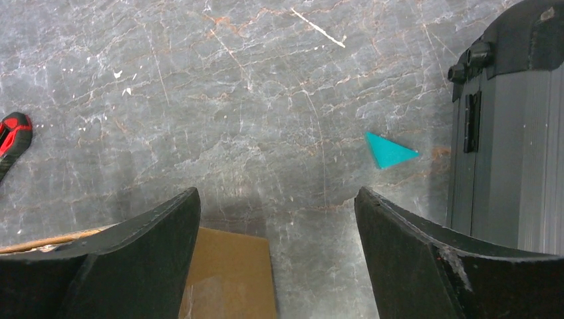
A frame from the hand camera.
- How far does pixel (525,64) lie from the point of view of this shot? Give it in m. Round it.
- 0.16 meters.
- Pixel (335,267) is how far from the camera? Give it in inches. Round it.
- 11 inches.
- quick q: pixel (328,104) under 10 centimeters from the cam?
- No.
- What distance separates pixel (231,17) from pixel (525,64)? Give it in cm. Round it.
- 26 centimeters.
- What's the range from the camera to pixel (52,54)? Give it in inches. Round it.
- 14 inches.
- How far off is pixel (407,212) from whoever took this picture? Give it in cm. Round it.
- 11 centimeters.
